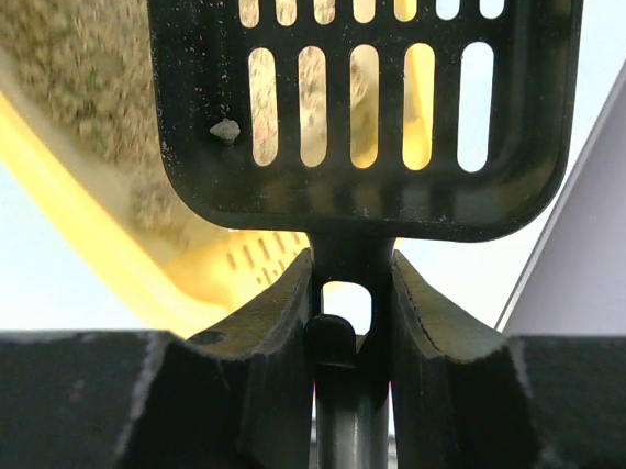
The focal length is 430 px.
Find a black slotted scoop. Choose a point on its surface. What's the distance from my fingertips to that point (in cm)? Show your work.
Where the fingertips would meet: at (352, 257), depth ~ 14.9 cm
Black slotted scoop: at (381, 202), depth ~ 11.7 cm
Forward = object depth - fingertip depth = 11.7 - 14.9 = -3.2 cm
Right of the fingertips ~ 0.8 cm
Down from the fingertips ~ -1.9 cm
Total distance = sqrt(forward**2 + right**2 + down**2) = sqrt((-3.2)**2 + 0.8**2 + (-1.9)**2) = 3.8 cm
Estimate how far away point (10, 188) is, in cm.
30.8
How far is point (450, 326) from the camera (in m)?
0.082
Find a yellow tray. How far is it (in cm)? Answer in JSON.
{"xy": [181, 293], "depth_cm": 28.3}
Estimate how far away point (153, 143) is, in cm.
34.6
